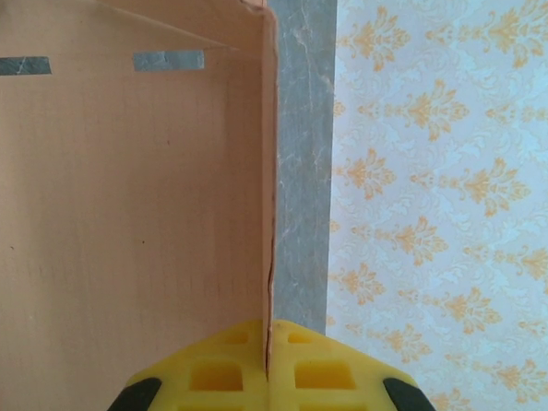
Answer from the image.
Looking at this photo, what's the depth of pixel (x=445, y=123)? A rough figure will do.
36 cm
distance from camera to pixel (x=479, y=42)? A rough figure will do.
33 cm
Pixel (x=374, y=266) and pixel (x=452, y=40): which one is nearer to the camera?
pixel (x=452, y=40)
